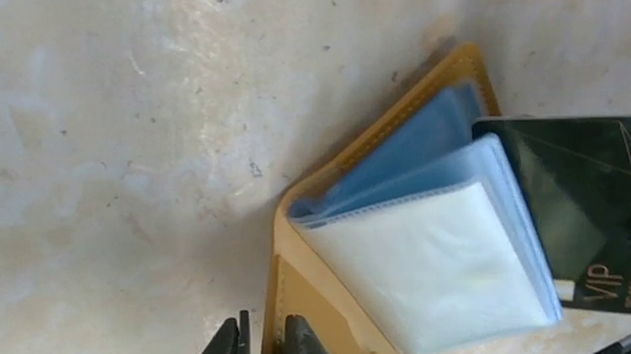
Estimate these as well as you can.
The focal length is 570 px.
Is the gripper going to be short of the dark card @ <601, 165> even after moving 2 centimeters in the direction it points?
yes
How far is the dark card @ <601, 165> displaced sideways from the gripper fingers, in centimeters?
That's 9 centimeters right.
